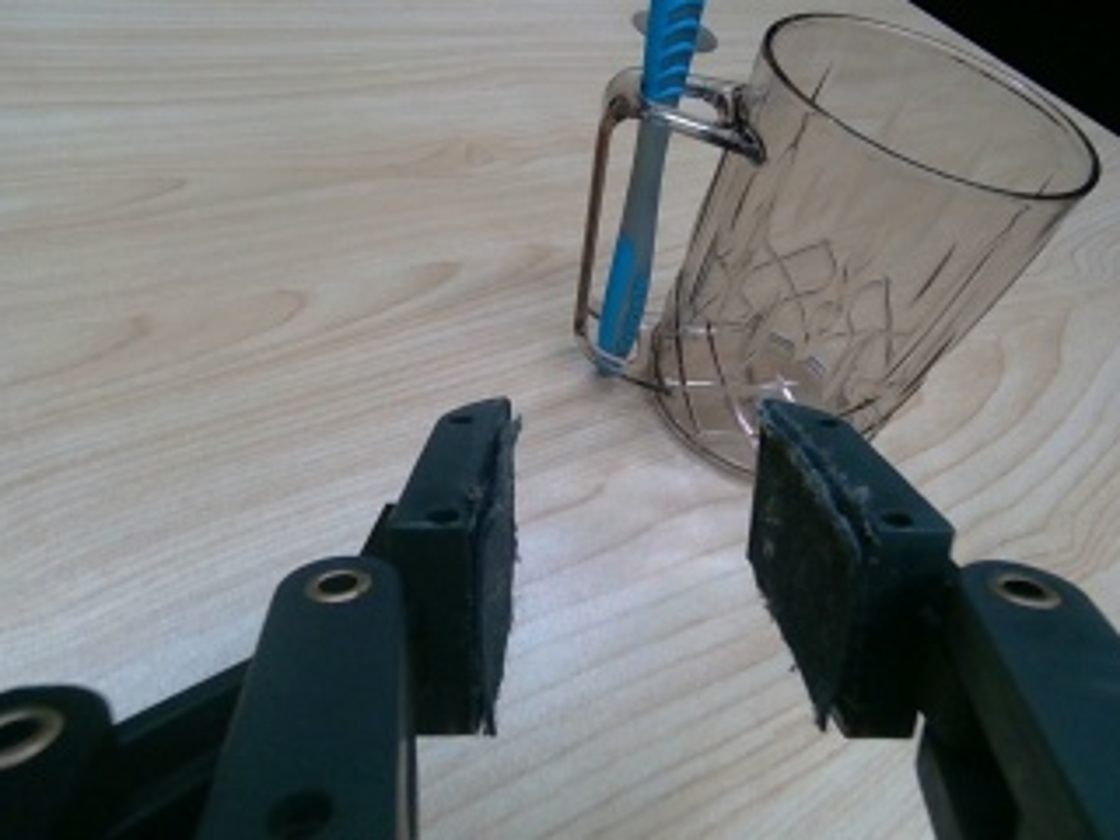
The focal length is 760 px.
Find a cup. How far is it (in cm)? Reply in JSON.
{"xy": [904, 166], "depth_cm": 14.1}
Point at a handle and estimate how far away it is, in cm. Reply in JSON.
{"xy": [726, 131], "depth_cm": 16.6}
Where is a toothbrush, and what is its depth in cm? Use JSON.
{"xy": [652, 134], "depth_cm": 17.2}
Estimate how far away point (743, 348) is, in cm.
19.0
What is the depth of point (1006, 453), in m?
0.250
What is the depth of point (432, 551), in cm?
7.4
